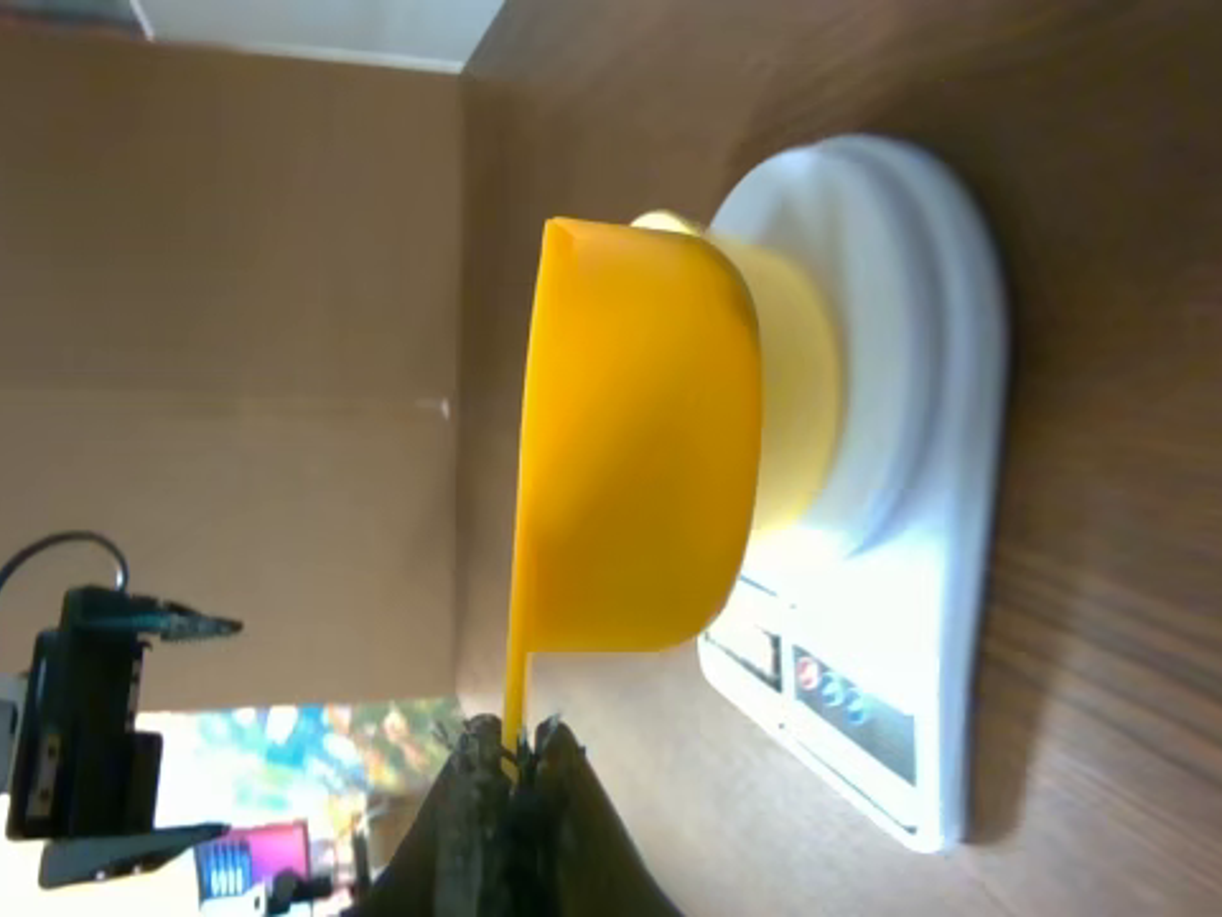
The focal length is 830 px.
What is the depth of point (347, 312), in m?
1.029
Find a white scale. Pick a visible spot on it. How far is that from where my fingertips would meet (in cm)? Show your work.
Where the fingertips would meet: at (528, 760), depth: about 9.5 cm
White scale: at (838, 645), depth: about 27.8 cm
Ahead = object depth - fingertip depth = 27.8 - 9.5 = 18.3 cm
Right of the fingertips: about 10.4 cm
Down from the fingertips: about 2.9 cm
Distance = sqrt(ahead^2 + right^2 + down^2) = sqrt(18.3^2 + 10.4^2 + 2.9^2) = 21.2 cm
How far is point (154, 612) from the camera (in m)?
0.420
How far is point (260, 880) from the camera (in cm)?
242.3
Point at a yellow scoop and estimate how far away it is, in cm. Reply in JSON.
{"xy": [642, 421], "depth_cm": 10.0}
